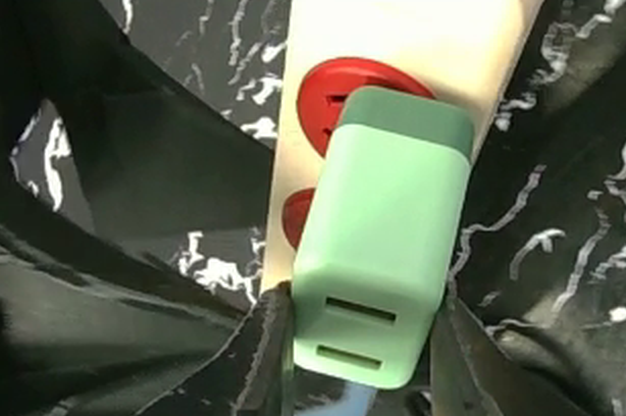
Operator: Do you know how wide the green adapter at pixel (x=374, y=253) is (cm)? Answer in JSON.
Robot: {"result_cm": 2.5}
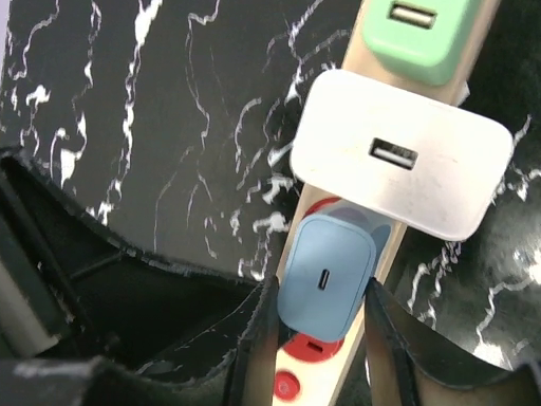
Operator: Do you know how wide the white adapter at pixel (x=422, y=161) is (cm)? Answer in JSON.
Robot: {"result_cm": 3.1}
